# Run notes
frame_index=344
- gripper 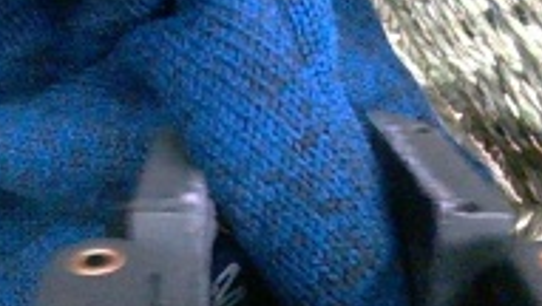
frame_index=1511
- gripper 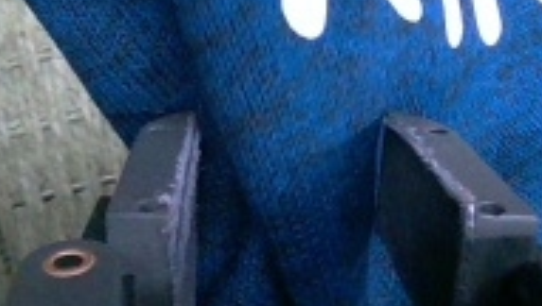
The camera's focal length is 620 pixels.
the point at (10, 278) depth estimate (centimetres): 20.1
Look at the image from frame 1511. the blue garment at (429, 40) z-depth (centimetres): 12.9
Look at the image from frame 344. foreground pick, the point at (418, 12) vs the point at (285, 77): point at (285, 77)
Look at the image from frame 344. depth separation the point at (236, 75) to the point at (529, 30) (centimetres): 4.3
